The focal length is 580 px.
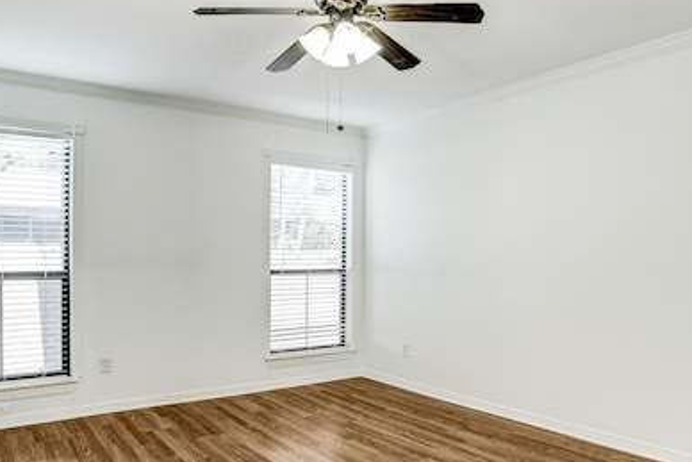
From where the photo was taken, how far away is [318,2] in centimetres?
269

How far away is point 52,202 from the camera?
177 inches

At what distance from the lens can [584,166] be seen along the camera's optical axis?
387cm

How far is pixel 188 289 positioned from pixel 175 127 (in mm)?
1358

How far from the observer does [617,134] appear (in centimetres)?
366

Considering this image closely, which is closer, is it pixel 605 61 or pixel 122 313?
pixel 605 61

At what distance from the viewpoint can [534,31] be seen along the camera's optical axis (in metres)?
3.33

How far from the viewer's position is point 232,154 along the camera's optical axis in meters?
5.23

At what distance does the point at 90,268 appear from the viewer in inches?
180

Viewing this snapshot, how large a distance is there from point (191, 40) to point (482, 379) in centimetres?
321

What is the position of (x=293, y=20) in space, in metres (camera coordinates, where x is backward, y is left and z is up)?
(-3.30, 0.28, 1.15)

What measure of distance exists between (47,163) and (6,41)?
993 millimetres

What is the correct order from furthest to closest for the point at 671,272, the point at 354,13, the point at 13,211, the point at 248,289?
the point at 248,289 > the point at 13,211 > the point at 671,272 > the point at 354,13

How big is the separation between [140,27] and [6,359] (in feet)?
8.39

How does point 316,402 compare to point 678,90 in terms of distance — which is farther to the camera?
point 316,402

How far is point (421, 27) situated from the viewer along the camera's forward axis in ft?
10.8

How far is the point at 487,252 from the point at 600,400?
4.65 feet

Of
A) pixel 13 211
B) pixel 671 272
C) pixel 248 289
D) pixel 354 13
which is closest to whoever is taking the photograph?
pixel 354 13

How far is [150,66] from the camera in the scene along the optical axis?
4.16 m

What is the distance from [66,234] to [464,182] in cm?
315

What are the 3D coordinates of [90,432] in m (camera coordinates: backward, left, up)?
(-4.06, 1.77, -1.41)

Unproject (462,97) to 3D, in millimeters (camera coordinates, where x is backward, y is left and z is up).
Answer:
(-4707, -962, 1079)

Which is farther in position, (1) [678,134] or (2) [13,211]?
(2) [13,211]
